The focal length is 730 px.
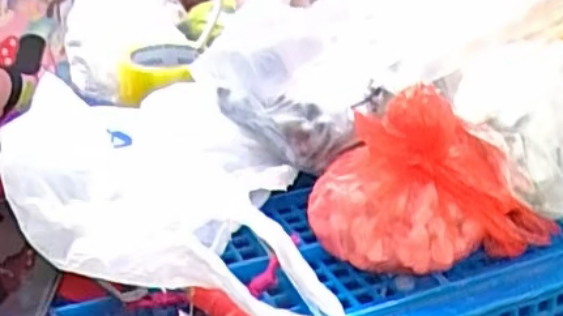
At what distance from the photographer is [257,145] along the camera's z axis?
1.988 feet

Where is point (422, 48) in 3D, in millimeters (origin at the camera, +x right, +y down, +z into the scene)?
(111, -86, 572)

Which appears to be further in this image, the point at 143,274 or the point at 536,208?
the point at 536,208

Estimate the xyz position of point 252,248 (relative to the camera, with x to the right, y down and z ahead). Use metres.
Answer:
(-0.022, 0.069, 0.563)

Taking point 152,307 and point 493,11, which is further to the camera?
point 493,11

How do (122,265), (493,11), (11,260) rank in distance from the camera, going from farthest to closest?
(11,260) → (493,11) → (122,265)

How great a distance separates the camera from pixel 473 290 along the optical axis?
1.620 ft

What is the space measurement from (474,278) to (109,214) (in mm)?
252

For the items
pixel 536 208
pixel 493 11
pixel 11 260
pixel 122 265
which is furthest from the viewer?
pixel 11 260

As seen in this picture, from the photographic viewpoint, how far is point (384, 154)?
1.700ft

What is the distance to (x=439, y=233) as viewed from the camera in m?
0.487

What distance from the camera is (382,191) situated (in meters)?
0.503

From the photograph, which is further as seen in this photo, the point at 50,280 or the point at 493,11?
the point at 50,280

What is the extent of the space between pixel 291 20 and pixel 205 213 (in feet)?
0.497

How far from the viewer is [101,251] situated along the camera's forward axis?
18.95 inches

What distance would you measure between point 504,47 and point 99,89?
1.464 ft

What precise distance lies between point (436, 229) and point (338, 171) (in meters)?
0.080

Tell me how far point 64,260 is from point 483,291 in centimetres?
28.1

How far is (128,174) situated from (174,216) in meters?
0.079

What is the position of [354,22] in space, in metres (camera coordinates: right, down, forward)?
(0.054, -0.099, 0.535)

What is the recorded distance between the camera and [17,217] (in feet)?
1.677

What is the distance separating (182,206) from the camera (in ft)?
1.604

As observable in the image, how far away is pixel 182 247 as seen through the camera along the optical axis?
0.462 metres
